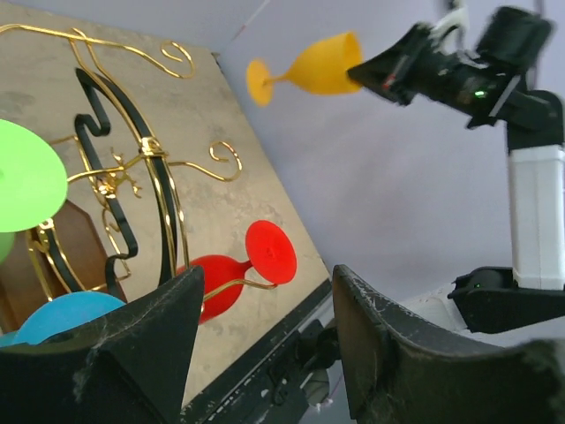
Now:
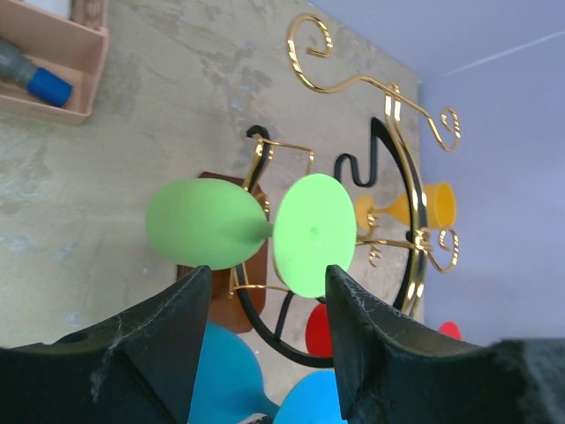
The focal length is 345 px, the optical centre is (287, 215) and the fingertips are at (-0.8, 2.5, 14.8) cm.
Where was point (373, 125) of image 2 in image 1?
[79, 76]
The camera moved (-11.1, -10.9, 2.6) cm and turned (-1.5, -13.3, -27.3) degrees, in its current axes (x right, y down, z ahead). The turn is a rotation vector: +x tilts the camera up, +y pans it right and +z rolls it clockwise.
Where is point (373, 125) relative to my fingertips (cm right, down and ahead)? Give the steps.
In image 1: (79, 76)
Lens distortion: small
With the camera's turn undone = (79, 76) rotated by (1.5, 13.3, 27.3) degrees = (251, 20)
Parallax in x = 251 − 373 = -122 px
Pixels from centre = 251 − 287 = -36 px
Depth = (focal length × move right − pixels from centre × move ahead) ÷ parallax = (345 × (-11.1) − (-36) × 2.6) ÷ (-122) = (-3829.5 − (-93.6)) ÷ (-122) = -3735.9 ÷ (-122) = 30.6 cm
Right of the camera = (x − centre x) × depth ÷ focal length = (373 − 287) × 30.6 ÷ 345 = 7.6 cm
Down from the camera = (y − centre y) × depth ÷ focal length = (125 − 215) × 30.6 ÷ 345 = -8.0 cm
Offset = (right, down, depth) − fingertips = (7.6, -8.0, 30.6) − (-0.8, 2.5, 14.8) = (8.4, -10.5, 15.8) cm
Would closing now pinch that exact spot? no
